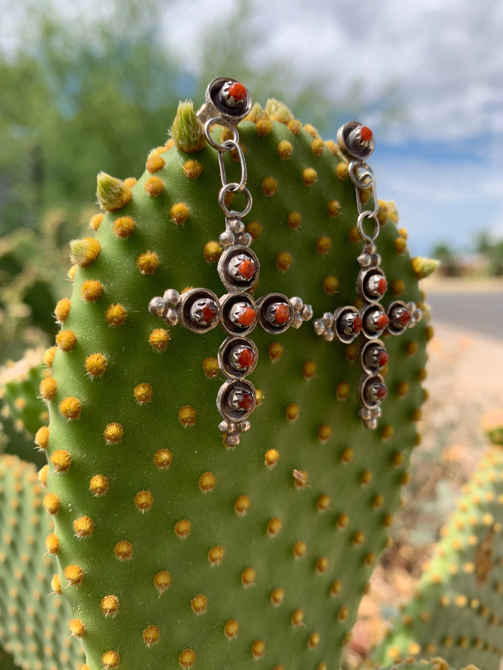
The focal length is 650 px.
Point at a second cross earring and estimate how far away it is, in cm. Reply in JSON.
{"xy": [231, 275], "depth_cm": 10.3}
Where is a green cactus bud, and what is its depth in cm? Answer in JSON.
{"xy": [187, 129], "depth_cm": 10.6}
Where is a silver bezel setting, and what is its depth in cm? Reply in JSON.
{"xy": [221, 106], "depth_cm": 10.7}
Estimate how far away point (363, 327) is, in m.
0.127
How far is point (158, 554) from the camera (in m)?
0.114
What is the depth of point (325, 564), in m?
0.141
